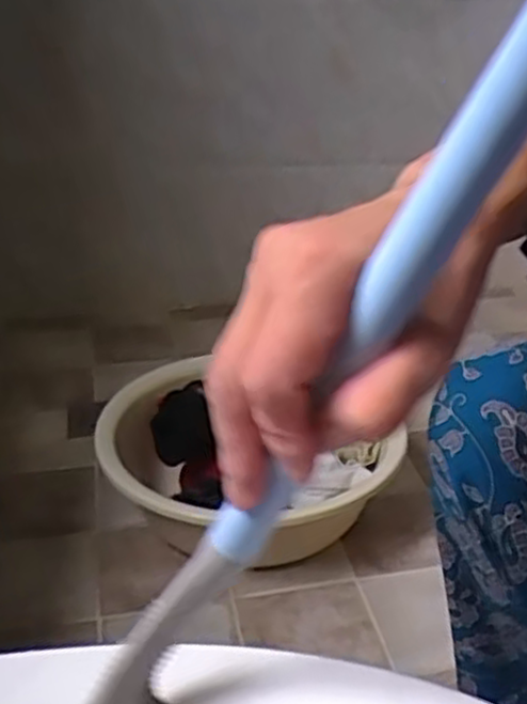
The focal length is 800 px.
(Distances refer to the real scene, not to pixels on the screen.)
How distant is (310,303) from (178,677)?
200 millimetres

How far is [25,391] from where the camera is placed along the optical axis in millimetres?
1372

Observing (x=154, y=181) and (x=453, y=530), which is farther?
(x=154, y=181)

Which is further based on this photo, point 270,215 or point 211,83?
point 270,215

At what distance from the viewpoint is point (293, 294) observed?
25.4cm

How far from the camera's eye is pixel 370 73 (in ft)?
5.391

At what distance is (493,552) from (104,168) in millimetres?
1247

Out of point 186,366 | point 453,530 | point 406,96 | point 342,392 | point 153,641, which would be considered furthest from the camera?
point 406,96

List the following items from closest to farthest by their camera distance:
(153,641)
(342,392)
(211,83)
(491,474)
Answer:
(342,392) < (153,641) < (491,474) < (211,83)

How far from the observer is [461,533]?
45.7 cm

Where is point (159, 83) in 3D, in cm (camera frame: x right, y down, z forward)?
(-17.2, -44.4, 134.8)

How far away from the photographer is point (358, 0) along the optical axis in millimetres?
1411

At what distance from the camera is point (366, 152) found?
1.825m

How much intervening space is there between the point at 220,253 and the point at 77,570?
96.4 centimetres

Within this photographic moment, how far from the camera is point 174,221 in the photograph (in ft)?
5.527

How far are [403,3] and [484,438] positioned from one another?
4.405 ft

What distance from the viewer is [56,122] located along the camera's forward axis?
54.09 inches

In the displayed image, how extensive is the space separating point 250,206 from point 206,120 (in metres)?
0.290

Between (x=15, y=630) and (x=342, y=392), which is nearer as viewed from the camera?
(x=342, y=392)

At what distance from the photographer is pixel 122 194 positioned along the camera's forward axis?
1.581 m

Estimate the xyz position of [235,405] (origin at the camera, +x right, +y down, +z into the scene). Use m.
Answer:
(-0.009, 0.018, 0.273)

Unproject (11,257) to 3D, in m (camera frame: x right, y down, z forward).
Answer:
(-0.486, -0.180, 1.579)

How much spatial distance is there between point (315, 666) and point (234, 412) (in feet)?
0.513
